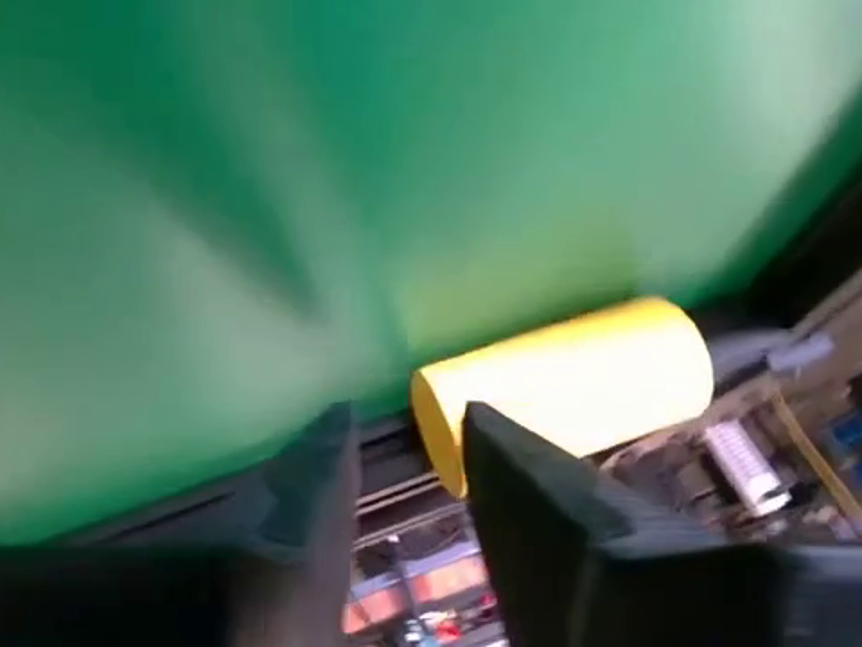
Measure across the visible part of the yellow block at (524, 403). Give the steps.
Actual size ~ 6.9 cm
Edge pixels: (423, 438), (704, 344)
Size in the image = sqrt((704 - 423)**2 + (438 - 344)**2) = 296 px
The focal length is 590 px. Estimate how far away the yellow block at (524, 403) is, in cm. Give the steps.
Depth = focal length * actual size / size in the image = 590 * 6.9 / 296 = 13.8 cm
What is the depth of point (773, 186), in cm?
12.6
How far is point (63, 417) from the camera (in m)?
0.111
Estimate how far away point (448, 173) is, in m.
0.090
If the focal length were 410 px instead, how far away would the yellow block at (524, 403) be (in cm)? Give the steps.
Depth = focal length * actual size / size in the image = 410 * 6.9 / 296 = 9.6 cm
